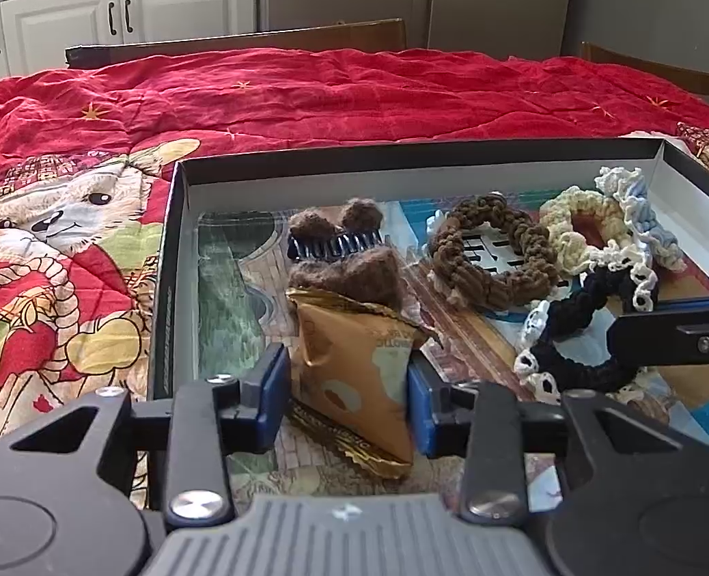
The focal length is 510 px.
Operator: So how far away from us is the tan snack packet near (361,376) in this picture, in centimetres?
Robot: Depth: 14.0 cm.
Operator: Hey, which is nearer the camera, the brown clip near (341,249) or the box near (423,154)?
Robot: Should be the brown clip.
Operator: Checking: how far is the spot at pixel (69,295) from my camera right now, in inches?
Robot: Maybe 8.2 in.
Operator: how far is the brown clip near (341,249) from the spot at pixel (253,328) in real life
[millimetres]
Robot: approx 46 mm
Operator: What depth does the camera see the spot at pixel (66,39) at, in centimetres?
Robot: It's 132.7 cm away.
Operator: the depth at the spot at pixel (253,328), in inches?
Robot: Somewhere near 7.7 in.
